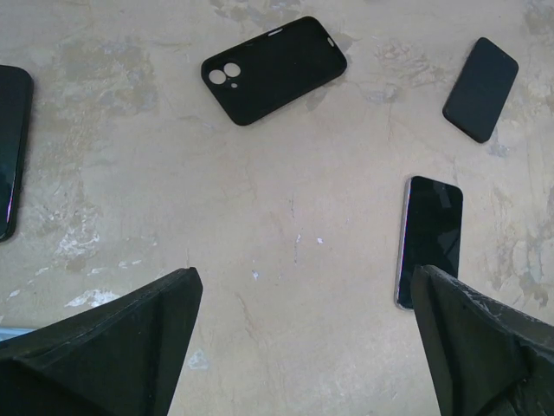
Sighting down the gripper, is the black phone case seen at 292,60 within 4 centimetres of that line? Reply YES or NO.
NO

What forward advance puts the fingertips level with the black phone case seen at 292,60? In cm, please. Leave out the unit.
30.9

